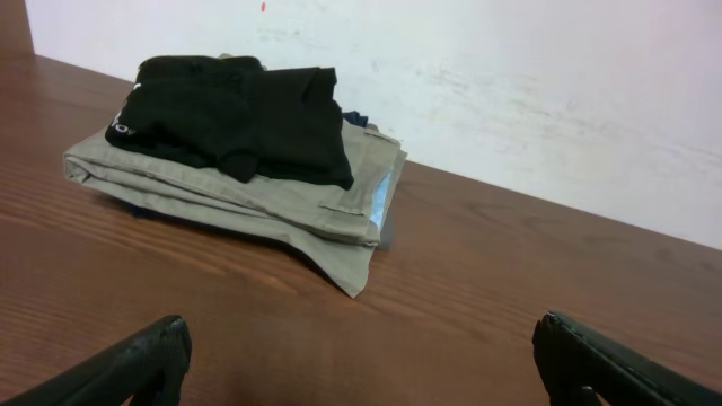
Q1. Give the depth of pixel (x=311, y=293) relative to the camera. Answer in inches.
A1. 12.6 in.

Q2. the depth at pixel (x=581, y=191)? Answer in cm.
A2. 62.4 cm.

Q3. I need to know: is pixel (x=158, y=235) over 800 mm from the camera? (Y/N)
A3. N.

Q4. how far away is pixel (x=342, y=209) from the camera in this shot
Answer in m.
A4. 0.345 m.

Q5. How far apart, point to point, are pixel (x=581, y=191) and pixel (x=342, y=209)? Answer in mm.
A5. 483 mm.

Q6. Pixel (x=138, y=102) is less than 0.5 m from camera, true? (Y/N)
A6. Y.

